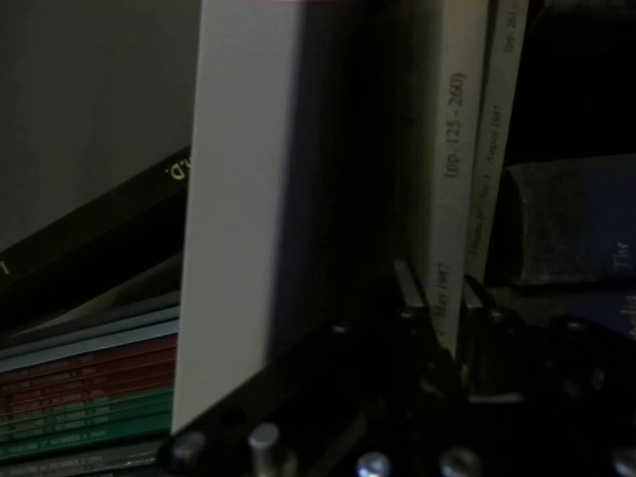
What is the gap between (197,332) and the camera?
118mm

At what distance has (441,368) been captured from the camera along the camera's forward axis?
96 millimetres

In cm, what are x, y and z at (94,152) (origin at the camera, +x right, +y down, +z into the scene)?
(-21.1, -8.1, 44.1)

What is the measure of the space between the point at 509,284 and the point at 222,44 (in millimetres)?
130

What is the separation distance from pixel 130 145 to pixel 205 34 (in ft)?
1.18

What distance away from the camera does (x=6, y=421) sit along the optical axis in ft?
0.94

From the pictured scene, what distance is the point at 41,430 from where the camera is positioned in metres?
0.29

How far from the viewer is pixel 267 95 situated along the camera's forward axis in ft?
0.35

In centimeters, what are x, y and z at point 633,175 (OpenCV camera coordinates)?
(11.6, -2.3, 16.1)

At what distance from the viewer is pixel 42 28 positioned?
0.44 meters

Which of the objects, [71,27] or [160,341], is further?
[71,27]

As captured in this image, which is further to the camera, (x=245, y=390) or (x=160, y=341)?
(x=160, y=341)

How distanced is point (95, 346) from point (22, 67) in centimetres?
33.2

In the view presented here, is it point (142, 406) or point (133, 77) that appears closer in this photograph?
point (142, 406)

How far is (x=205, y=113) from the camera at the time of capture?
11.0cm

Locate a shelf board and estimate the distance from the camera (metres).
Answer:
[238, 198], 0.111 metres

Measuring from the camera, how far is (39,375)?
0.27 meters

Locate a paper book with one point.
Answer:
[454, 132]

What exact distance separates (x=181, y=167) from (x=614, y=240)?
0.17 meters
